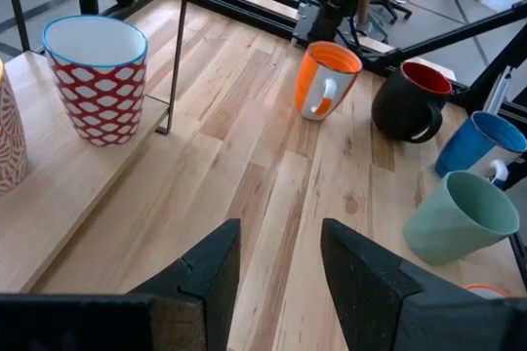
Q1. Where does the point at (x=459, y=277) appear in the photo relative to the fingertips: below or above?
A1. below

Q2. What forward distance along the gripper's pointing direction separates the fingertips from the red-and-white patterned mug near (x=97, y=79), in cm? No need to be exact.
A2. 18 centimetres

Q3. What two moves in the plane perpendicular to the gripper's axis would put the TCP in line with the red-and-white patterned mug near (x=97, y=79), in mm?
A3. 144 millimetres to the left, 43 millimetres up

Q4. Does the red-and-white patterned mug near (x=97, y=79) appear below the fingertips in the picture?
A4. no

